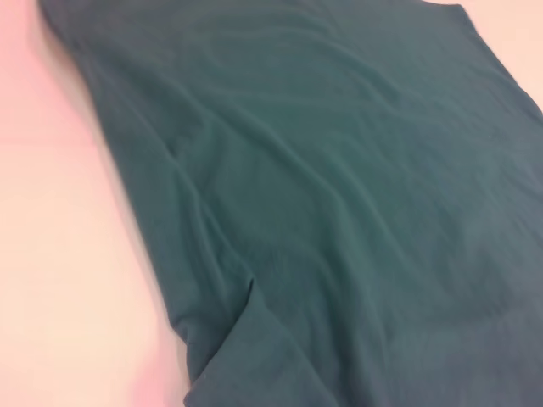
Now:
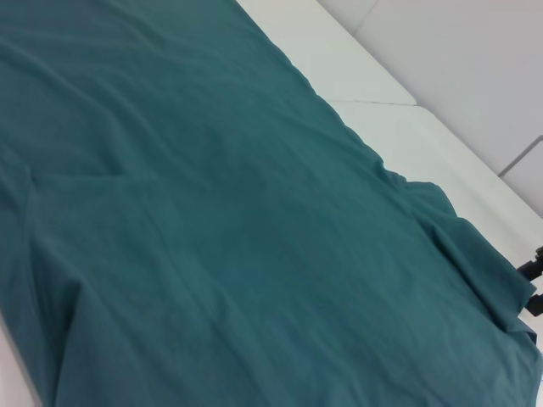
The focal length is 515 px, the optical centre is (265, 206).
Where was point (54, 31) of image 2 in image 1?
[291, 97]
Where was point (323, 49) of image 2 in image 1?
out of view
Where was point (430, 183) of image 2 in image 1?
out of view
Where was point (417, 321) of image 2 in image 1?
out of view
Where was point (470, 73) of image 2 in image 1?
out of view
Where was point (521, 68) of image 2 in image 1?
out of view
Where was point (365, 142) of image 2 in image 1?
out of view
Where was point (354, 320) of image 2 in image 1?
out of view
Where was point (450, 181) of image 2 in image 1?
out of view
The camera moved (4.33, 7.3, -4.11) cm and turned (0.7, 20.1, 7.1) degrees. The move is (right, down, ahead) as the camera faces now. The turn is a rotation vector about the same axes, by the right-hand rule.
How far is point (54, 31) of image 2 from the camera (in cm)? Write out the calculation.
Match in image 1: (291, 97)
Lens distortion: small
With the camera's turn undone = (291, 97) rotated by (-0.7, -20.1, -7.1) degrees = (92, 107)
Shift in y = 107 - 31 = 76 px
Pixels from centre = 107 - 206 = -99 px
Depth = (focal length * move down - pixels from centre * move ahead) / shift = (515 * 7.3 - (-99) * (-4.11)) / 76 = (3759.5 - 406.89) / 76 = 3352.61 / 76 = 44.1 cm
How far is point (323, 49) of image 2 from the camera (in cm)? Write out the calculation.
Match in image 1: out of view, so can't triangulate
Estimated depth: about 82.1 cm
